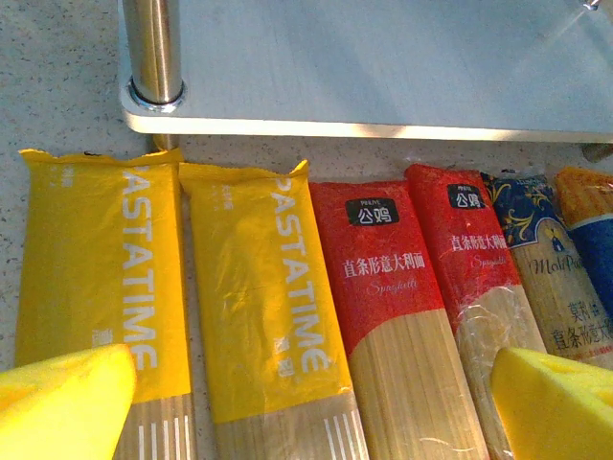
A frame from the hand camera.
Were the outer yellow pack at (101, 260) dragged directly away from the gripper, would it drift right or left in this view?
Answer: Left.
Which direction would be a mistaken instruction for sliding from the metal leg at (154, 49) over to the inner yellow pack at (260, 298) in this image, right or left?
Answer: Left.
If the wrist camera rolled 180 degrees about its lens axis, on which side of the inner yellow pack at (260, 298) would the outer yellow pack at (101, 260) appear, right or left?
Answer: Right.
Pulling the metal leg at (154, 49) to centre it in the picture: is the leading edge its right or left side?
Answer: Right.
